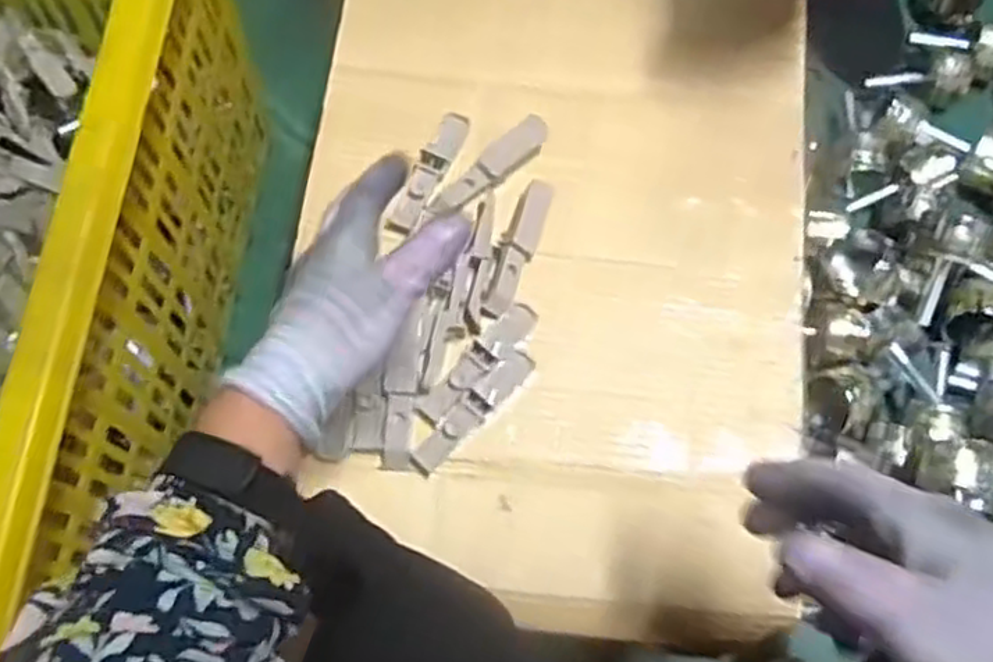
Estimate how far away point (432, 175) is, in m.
0.61
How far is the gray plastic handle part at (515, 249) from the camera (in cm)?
59.3
